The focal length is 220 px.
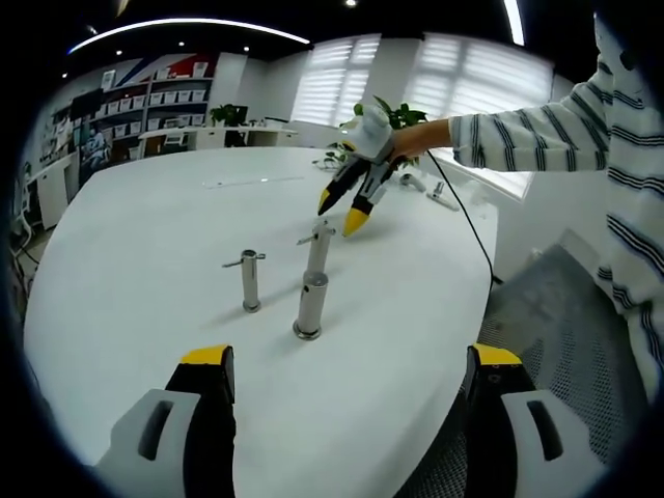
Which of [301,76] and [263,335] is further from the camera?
[301,76]

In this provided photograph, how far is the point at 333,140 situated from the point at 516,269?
308.8 cm

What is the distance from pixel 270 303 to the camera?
0.694ft

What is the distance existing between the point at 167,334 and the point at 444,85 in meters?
2.988

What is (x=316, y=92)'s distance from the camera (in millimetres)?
3078

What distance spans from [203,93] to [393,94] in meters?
3.973

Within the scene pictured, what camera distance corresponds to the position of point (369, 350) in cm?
19.3

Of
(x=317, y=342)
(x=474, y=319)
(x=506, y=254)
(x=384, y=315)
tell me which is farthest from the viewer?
(x=506, y=254)

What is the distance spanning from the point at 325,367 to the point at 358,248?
214 millimetres

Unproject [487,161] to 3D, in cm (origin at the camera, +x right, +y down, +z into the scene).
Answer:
(21.5, -14.2, 26.6)

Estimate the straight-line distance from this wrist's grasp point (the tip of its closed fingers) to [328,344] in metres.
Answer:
0.080

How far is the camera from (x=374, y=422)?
0.132 meters

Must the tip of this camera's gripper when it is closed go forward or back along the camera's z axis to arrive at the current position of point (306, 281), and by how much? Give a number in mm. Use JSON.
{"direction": "forward", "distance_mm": 45}

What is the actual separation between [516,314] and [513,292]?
2.02 inches

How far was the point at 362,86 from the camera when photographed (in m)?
2.539

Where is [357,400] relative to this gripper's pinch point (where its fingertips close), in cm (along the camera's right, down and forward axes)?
(0.5, 5.9, 3.1)

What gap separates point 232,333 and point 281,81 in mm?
5237

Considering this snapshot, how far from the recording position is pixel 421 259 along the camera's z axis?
37.1cm

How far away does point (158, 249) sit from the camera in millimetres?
217

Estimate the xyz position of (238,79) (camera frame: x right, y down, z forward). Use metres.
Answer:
(-2.509, -4.007, 3.381)

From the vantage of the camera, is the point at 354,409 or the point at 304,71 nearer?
the point at 354,409

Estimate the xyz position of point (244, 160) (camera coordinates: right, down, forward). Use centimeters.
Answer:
(-38.5, -34.9, 70.5)

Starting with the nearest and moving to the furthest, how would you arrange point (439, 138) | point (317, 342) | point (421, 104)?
point (317, 342) → point (439, 138) → point (421, 104)

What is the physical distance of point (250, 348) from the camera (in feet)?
0.534

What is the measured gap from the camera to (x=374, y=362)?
0.182 meters

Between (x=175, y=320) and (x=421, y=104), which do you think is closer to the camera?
(x=175, y=320)

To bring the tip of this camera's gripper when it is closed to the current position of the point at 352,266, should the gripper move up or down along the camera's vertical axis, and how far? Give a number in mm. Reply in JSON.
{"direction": "up", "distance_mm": 41}
